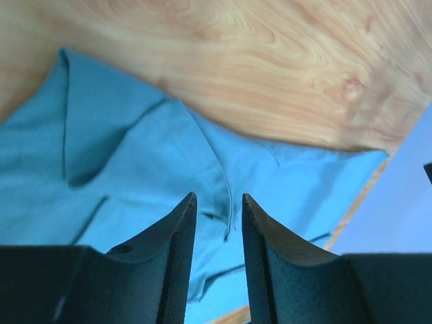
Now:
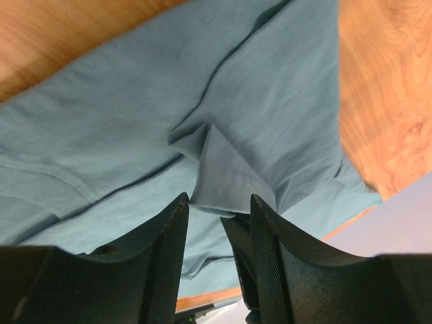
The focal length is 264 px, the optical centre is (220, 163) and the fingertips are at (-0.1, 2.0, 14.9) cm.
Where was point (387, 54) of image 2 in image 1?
[231, 60]
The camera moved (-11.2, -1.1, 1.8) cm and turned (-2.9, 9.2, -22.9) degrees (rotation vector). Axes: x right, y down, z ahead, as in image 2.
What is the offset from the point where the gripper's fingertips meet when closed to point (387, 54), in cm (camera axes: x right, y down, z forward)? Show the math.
Match in image 1: (231, 60)
Lens distortion: small
Corrected for the turn = (231, 60) rotated by (2.9, -9.2, 22.9) degrees = (232, 50)
Disparity in x = 232 - 387 = -155 px
Pixels from centre = 232 - 220 = 12 px
Depth = (focal length * move right - pixels from centre * move ahead) / disparity = (264 * (-11.2) - 12 * 1.8) / (-155) = (-2956.8 - 21.6) / (-155) = -2978.4 / (-155) = 19.2 cm
Right of the camera ~ 12.3 cm
Down from the camera ~ -8.1 cm
Offset = (right, down, depth) - fingertips = (12.3, -8.1, 19.2) - (-0.1, 2.0, 14.9) = (12.4, -10.1, 4.3) cm
Is that point where the fingertips would close? no
